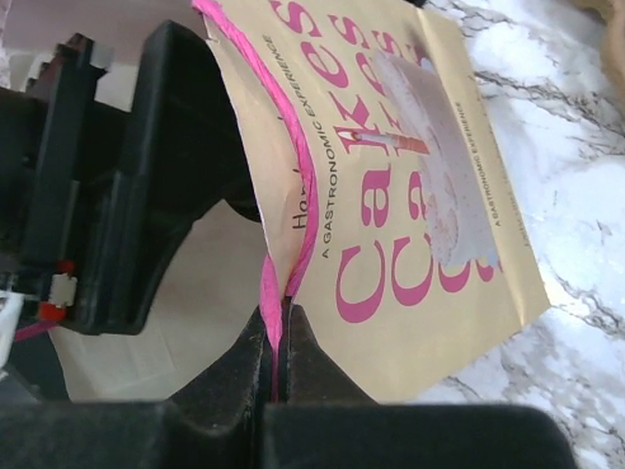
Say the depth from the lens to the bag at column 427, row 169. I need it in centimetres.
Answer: About 22.3 centimetres
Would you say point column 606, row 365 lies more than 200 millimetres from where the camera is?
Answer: Yes
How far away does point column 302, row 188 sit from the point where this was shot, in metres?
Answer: About 0.148 metres
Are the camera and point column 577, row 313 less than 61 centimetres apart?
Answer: Yes
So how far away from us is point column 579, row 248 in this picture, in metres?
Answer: About 0.381 metres
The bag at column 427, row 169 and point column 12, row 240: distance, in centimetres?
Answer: About 16.5 centimetres
